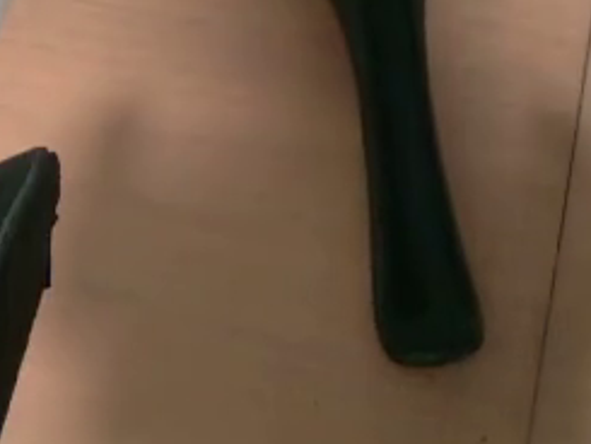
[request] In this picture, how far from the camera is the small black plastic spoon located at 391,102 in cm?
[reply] 18.3 centimeters.
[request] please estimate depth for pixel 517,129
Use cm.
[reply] 20.0 centimeters.
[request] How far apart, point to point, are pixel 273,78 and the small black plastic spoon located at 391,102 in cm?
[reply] 3.8 centimeters.
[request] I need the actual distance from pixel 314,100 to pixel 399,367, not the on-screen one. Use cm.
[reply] 7.2 centimeters.
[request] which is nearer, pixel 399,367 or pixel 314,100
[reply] Pixel 399,367.
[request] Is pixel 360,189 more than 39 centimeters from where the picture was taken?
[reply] No.
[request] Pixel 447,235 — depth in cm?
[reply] 17.6 centimeters.
